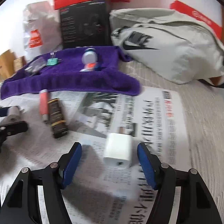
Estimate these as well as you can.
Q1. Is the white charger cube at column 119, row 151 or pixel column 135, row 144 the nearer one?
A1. The white charger cube at column 119, row 151

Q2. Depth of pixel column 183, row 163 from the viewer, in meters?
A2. 0.101 meters

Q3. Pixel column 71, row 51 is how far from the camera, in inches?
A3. 12.4 inches

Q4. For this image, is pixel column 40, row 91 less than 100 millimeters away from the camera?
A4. No

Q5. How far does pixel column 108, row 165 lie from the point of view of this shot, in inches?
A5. 4.0 inches

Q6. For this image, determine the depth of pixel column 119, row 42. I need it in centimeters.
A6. 31.8 centimeters

